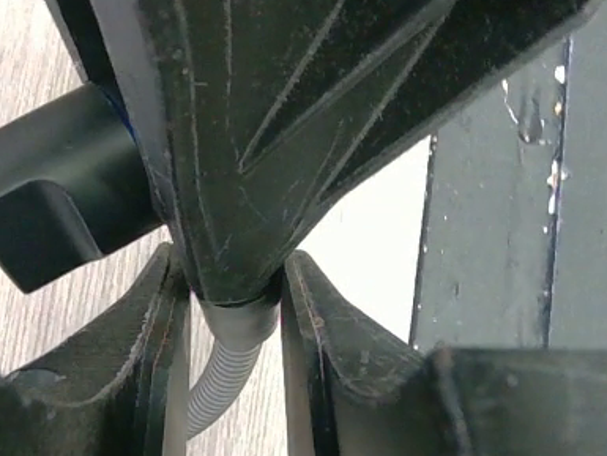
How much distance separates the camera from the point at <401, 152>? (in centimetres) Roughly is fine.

10 centimetres

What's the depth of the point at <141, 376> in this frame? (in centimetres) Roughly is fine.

8 centimetres

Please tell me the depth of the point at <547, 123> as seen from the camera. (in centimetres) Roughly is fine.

30 centimetres

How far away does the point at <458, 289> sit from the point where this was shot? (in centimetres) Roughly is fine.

29 centimetres

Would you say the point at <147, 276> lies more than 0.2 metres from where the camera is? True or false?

false

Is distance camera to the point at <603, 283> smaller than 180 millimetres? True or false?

false

